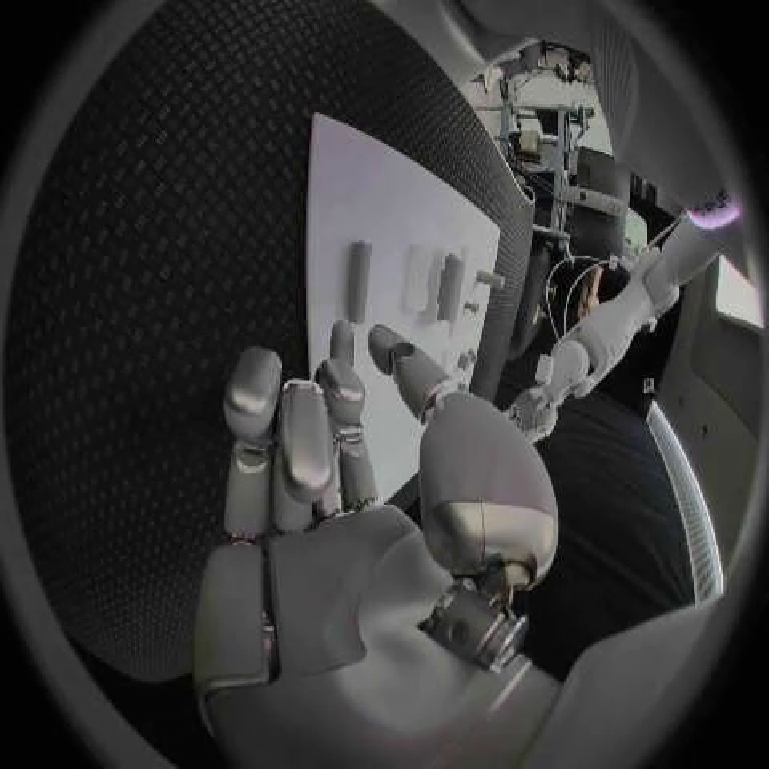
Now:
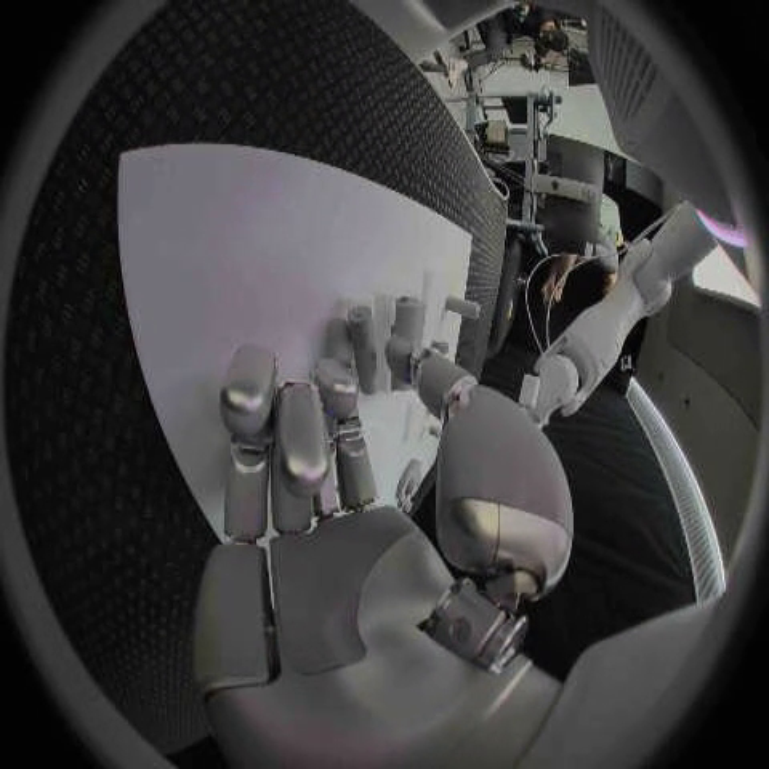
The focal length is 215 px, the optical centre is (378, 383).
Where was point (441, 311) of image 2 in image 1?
[472, 280]
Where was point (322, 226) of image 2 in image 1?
[403, 193]
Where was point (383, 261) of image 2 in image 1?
[435, 227]
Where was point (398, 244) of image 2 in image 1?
[445, 218]
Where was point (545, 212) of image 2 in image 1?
[573, 222]
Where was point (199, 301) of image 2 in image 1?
[338, 209]
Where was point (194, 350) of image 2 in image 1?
[331, 235]
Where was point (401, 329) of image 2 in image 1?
[446, 271]
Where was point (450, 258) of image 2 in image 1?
[481, 240]
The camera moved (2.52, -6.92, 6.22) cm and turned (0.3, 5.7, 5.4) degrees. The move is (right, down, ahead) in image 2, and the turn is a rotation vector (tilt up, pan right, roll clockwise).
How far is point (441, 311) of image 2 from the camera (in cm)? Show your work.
Match in image 1: (472, 280)
Lens distortion: too large to triangulate
Depth by eye: about 26.4 cm
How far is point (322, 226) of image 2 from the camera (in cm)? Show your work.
Match in image 1: (403, 193)
Lens distortion: too large to triangulate
Depth by eye: about 11.0 cm
